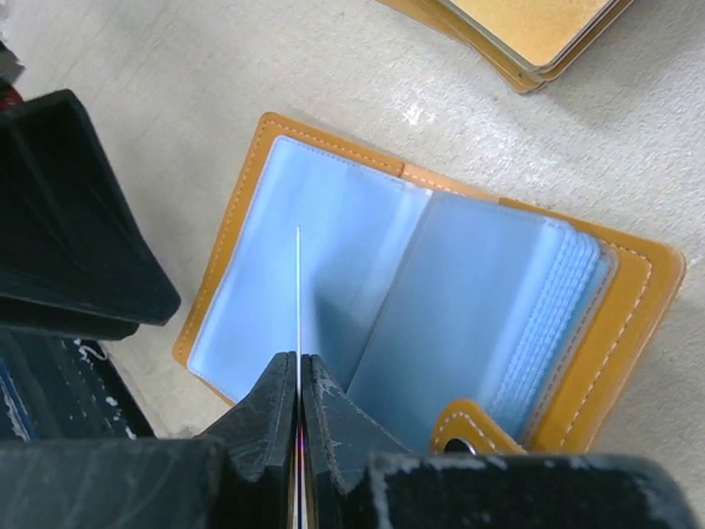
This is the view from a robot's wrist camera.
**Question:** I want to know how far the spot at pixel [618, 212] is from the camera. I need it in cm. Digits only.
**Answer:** 14.5

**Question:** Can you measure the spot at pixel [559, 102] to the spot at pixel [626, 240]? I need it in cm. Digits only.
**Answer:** 5.0

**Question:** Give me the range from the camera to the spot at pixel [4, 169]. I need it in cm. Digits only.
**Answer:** 14.5

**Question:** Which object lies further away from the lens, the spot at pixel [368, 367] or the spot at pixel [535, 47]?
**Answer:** spot at pixel [368, 367]

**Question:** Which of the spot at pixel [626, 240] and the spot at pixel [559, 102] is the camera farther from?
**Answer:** spot at pixel [559, 102]

